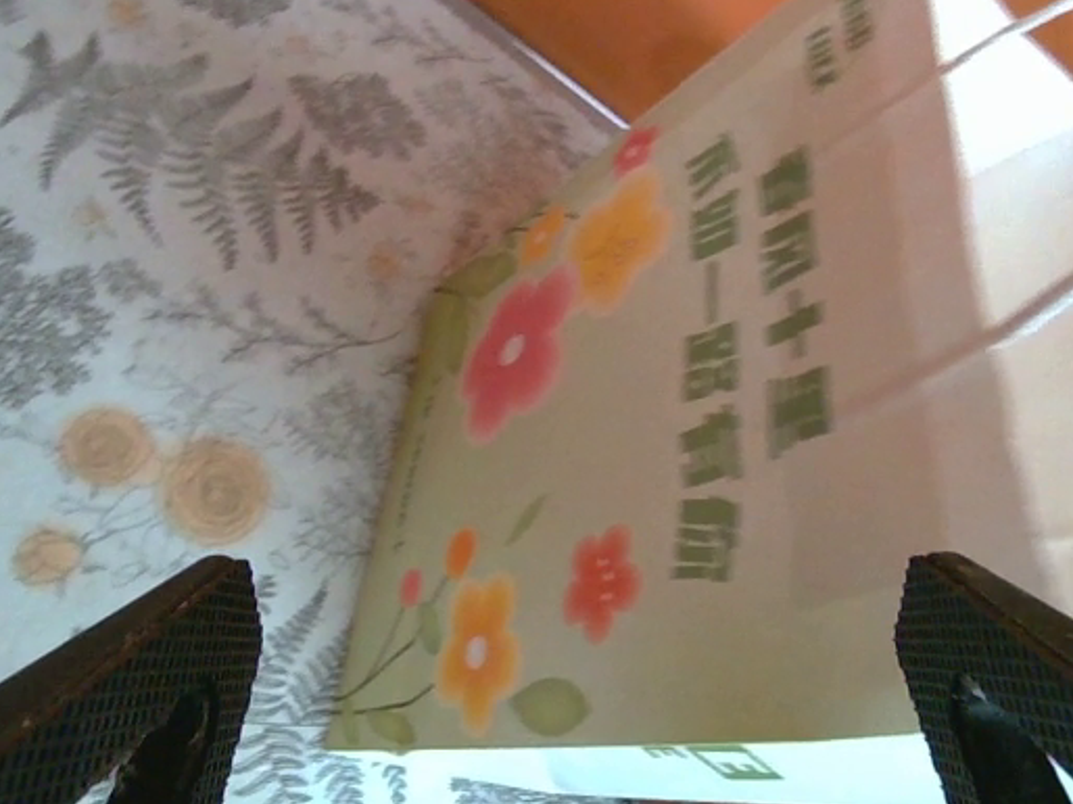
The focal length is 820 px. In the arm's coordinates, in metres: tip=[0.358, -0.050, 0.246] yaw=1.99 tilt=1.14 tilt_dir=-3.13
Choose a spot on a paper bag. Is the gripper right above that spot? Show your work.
Paper bag: at (727, 387)
Where the gripper would land: (82, 711)
Error right in the picture ≈ 0.085 m
Error up in the picture ≈ 0.067 m
Picture right, in the arm's axes = (cos(yaw), sin(yaw)) = (cos(1.99), sin(1.99)) = (-0.407, 0.913)
Picture up, in the arm's axes = (-sin(yaw), cos(yaw)) = (-0.913, -0.407)
Move = error right × picture right + error up × picture up = 0.085 × (-0.407, 0.913) + 0.067 × (-0.913, -0.407) = (-0.096, 0.050) m
New position = tip + move = (0.358, -0.050) + (-0.096, 0.050) = (0.262, 0.000) m
Distance to move = √((-0.096)² + 0.050²) = 0.108 m
Lined up (within 0.02 m)? 0.108 ≥ 0.02, so no
